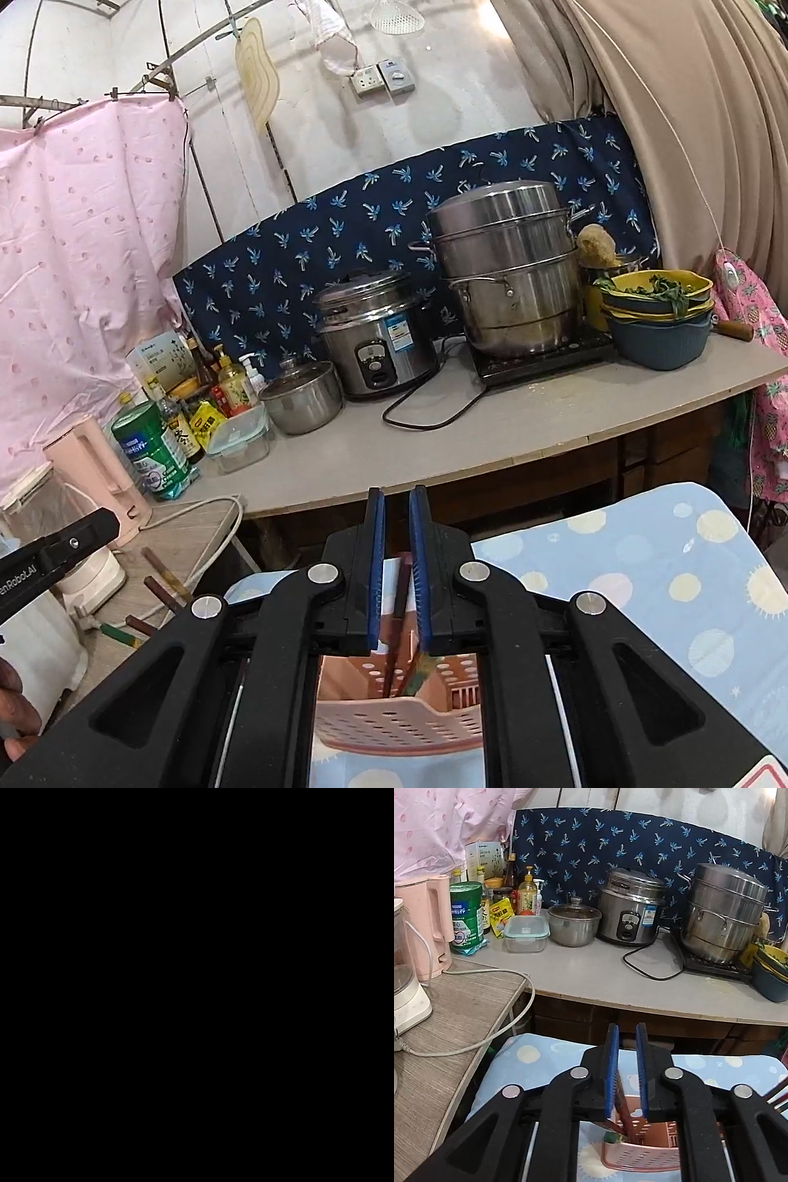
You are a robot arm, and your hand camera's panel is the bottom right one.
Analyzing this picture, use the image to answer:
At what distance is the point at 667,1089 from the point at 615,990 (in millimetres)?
511

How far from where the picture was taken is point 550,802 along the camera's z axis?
830 mm

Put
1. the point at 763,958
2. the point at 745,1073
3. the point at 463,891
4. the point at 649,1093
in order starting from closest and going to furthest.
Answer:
the point at 649,1093, the point at 745,1073, the point at 463,891, the point at 763,958

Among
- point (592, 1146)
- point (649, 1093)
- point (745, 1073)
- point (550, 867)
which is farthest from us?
point (550, 867)

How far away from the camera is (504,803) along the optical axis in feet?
2.135

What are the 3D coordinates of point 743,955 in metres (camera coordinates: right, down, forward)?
(0.597, -0.111, 0.733)

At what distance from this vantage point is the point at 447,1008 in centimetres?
40.4

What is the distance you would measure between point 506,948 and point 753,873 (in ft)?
3.697

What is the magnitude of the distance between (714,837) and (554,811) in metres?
0.736

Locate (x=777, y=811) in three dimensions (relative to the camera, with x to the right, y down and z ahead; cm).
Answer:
(90.9, -89.2, 56.4)

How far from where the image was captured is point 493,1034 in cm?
36.1

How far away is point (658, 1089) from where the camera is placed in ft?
0.226

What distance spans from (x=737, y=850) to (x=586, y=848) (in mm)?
702

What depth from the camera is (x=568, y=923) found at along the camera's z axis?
0.709 meters

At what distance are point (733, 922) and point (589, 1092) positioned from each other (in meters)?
0.705

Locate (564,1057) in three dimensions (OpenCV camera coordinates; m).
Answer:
(-0.055, 0.145, 0.430)

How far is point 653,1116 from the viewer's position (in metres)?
0.061

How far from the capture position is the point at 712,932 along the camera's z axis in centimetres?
62.6

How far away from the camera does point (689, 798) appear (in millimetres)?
720

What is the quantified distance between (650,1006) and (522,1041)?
311 millimetres

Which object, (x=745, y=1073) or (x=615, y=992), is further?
(x=615, y=992)

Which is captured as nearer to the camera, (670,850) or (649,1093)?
(649,1093)

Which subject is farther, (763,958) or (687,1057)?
(763,958)
